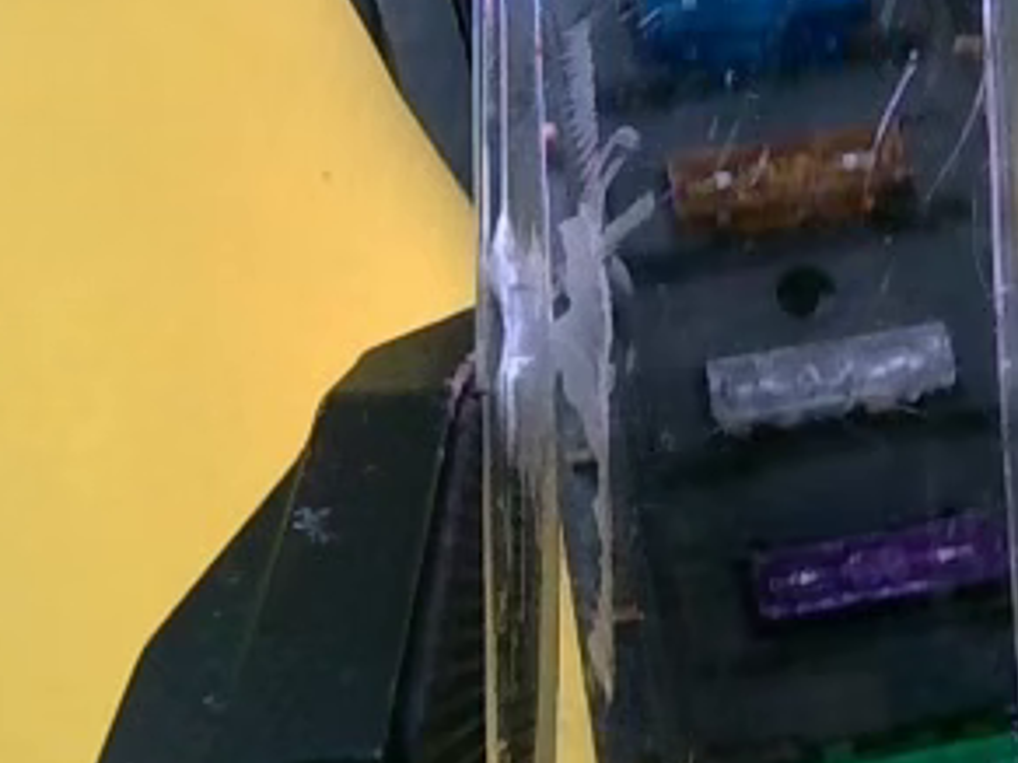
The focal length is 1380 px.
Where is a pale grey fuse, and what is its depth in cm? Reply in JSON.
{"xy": [876, 369], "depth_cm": 9.2}
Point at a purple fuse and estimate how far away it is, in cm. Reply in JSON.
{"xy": [946, 558], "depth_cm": 9.1}
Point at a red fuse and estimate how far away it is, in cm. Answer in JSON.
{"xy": [830, 176], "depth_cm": 9.6}
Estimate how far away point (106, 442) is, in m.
0.15
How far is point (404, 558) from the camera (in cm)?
6.8
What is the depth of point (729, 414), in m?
0.09
